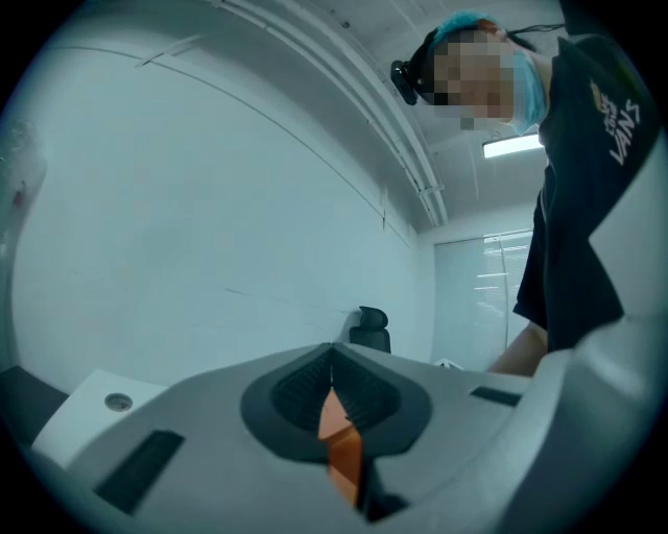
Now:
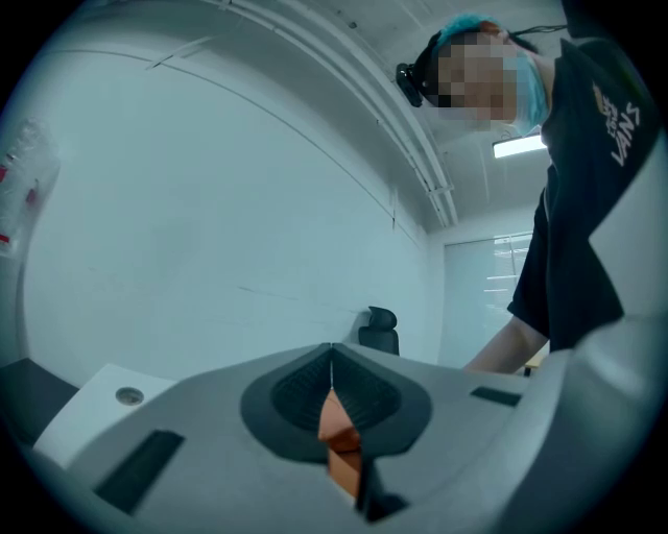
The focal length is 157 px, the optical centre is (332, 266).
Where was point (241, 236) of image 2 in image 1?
[228, 237]
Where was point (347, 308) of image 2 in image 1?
[337, 308]
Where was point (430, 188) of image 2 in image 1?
[420, 188]
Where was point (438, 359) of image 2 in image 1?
[430, 358]
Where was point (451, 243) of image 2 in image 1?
[441, 242]
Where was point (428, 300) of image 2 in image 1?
[419, 299]
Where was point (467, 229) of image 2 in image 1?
[456, 229]
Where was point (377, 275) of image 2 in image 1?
[367, 275]
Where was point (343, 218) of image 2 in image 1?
[333, 218]
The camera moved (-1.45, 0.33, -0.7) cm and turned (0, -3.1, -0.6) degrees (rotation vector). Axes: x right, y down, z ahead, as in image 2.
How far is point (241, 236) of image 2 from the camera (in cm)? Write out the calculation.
Same point in image 1: (228, 237)
Lens distortion: too large to triangulate
Depth by eye ~ 65.3 cm
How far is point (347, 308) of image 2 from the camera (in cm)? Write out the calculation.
Same point in image 1: (337, 308)
Lens distortion: small
With the camera's turn undone = (337, 308) rotated by (0, 3.1, 0.6) degrees = (345, 308)
Shift in x = 345 - 347 = -2 px, too small to triangulate
Depth by eye ~ 106.4 cm
